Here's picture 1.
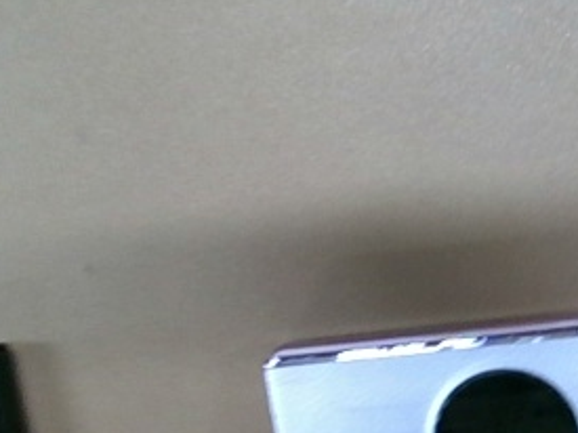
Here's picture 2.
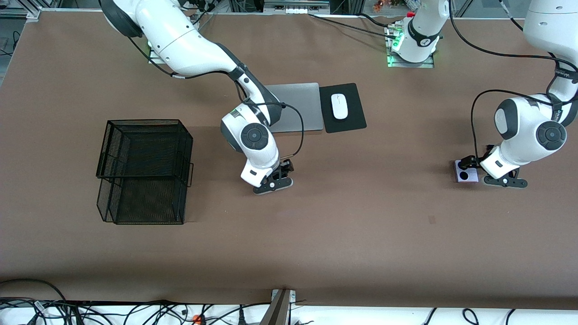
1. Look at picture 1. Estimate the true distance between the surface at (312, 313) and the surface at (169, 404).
The 3D distance between the surface at (312, 313) and the surface at (169, 404) comes to 0.043 metres.
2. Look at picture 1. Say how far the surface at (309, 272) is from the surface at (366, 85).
The distance separating the surface at (309, 272) and the surface at (366, 85) is roughly 0.045 metres.
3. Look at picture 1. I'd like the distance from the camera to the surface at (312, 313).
The surface at (312, 313) lies at roughly 0.193 metres from the camera.
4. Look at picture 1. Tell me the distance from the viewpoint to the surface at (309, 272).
Along the camera's viewing axis, the surface at (309, 272) is 0.192 metres out.
